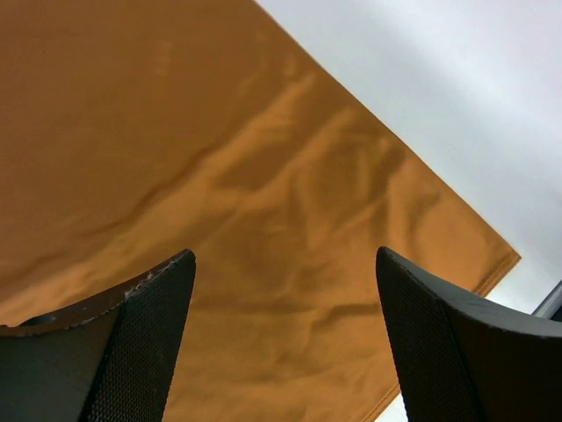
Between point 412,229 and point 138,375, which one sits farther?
point 412,229

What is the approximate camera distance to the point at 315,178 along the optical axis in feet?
0.966

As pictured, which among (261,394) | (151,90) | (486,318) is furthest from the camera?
(151,90)

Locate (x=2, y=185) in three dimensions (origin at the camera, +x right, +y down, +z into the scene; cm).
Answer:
(-23.8, -2.3, 28.5)

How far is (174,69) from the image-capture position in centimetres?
30.0

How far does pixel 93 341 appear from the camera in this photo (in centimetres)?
7.5

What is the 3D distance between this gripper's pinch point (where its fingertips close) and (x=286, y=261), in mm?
139

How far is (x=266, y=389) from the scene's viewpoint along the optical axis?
10.81 inches

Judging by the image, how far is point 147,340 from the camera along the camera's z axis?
10.2cm

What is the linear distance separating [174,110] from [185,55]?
0.051 meters

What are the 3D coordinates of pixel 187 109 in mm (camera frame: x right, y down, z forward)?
(-85, -89, 297)

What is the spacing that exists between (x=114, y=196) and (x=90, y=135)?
57 millimetres

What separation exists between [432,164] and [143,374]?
27.7 cm

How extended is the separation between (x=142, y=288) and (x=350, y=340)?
0.722ft

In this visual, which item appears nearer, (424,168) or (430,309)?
(430,309)

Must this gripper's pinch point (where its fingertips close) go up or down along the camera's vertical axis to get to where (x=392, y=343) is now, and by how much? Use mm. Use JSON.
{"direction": "down", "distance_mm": 31}

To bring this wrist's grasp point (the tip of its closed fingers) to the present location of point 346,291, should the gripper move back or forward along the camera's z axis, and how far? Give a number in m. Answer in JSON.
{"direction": "forward", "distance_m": 0.136}

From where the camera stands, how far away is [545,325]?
0.073 meters

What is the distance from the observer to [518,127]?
30.6cm

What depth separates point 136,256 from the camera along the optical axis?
0.282 metres

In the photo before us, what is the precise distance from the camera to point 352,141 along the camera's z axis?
29.9 centimetres

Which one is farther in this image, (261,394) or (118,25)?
(118,25)

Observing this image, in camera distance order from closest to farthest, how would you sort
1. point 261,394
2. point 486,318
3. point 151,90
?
point 486,318
point 261,394
point 151,90

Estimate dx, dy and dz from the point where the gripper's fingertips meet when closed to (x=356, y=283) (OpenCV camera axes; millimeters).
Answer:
(61, 40, 137)

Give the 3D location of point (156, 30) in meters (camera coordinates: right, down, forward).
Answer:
(-0.115, -0.163, 0.304)

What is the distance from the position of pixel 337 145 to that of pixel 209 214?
0.125 m

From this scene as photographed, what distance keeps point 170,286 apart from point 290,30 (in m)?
0.270
